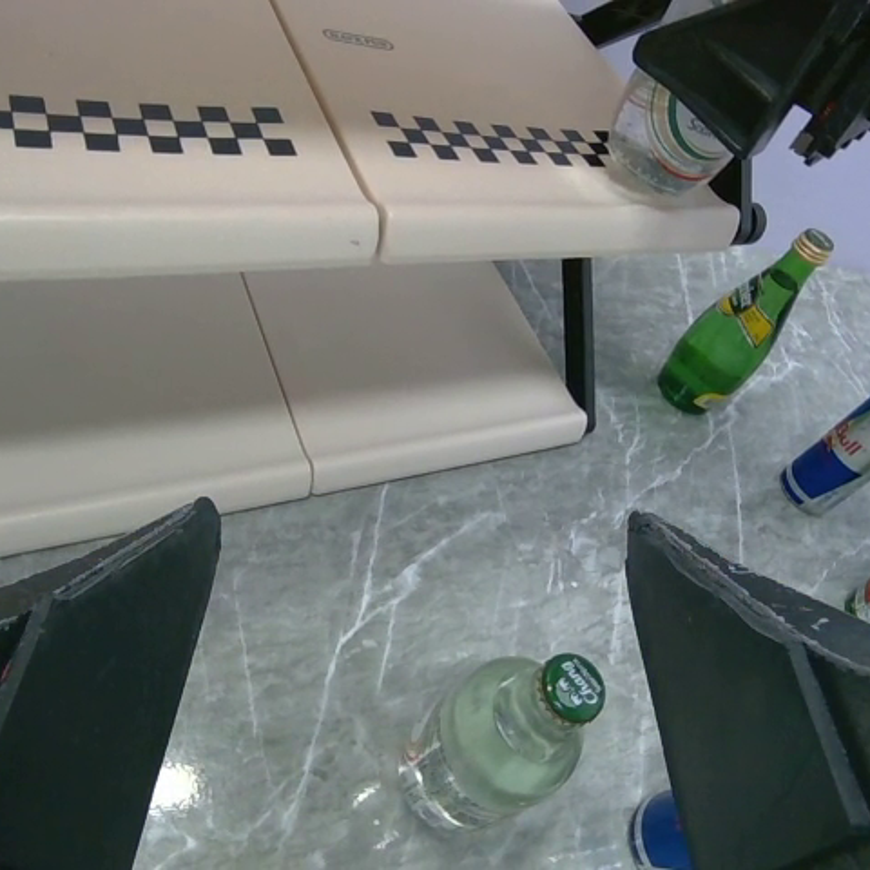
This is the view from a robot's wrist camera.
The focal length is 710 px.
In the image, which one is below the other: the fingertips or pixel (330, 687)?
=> pixel (330, 687)
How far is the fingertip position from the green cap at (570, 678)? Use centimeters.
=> 15.7
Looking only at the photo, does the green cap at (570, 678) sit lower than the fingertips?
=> yes
